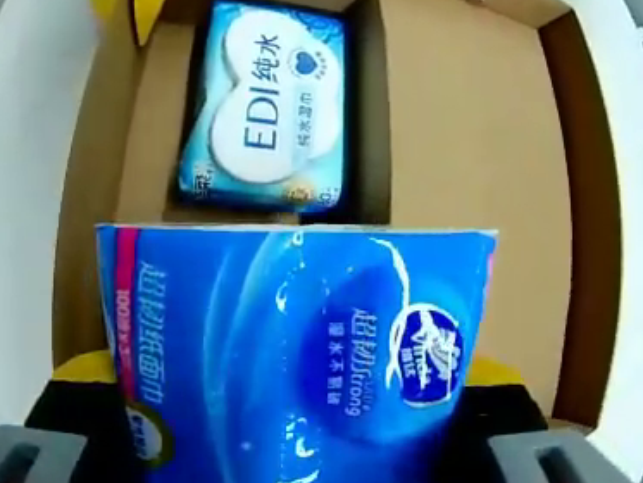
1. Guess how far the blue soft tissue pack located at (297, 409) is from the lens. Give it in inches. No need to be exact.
~3 inches
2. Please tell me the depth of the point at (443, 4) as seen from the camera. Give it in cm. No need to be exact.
~19 centimetres
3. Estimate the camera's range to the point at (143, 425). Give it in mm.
~68 millimetres
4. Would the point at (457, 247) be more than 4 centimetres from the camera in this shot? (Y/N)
Y
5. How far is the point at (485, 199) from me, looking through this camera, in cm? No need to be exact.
~19 centimetres
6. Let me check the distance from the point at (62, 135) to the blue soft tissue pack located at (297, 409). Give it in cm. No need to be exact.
~26 centimetres
